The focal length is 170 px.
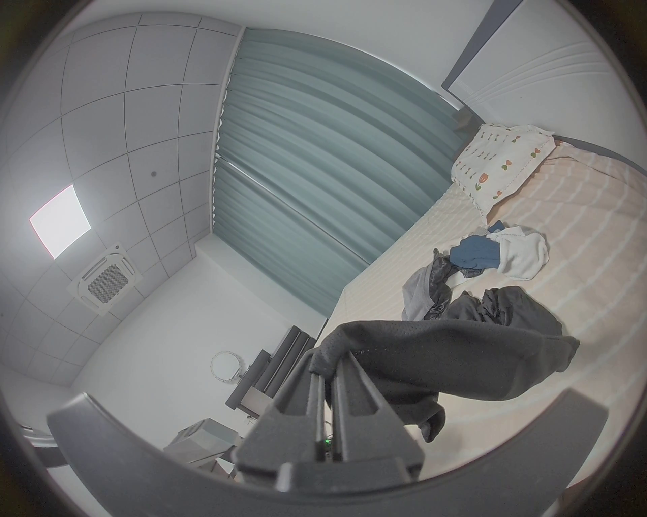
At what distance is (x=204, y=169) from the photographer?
6.667 feet

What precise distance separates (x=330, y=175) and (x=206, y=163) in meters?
1.85

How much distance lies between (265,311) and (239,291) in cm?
61.3

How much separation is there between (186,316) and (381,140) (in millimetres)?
3726

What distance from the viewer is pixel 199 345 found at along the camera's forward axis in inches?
92.71

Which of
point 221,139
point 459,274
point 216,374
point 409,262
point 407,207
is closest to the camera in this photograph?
point 459,274

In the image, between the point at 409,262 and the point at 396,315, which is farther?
the point at 409,262

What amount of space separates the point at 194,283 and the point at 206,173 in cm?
199.4

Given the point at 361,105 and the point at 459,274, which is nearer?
the point at 459,274

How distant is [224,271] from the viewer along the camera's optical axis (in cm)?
289.0

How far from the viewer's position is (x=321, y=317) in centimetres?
316.8

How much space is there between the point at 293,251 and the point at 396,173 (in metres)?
1.66

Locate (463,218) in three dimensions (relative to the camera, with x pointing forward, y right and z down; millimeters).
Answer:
(661, 656, -187)

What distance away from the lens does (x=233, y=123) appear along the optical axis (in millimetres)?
1621

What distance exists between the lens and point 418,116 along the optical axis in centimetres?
101.1

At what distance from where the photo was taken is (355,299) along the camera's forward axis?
139.7cm

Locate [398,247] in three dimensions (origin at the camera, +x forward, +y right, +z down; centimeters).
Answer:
(128.0, 58.8, -9.3)

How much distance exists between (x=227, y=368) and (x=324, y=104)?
3690 millimetres

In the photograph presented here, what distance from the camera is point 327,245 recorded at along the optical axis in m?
2.14

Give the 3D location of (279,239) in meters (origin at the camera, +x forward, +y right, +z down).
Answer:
(2.434, -0.611, -0.286)

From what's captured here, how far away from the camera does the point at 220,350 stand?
2.45m

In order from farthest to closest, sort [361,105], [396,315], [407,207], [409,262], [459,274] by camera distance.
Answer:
[407,207] → [361,105] → [409,262] → [396,315] → [459,274]

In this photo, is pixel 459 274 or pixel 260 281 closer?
pixel 459 274
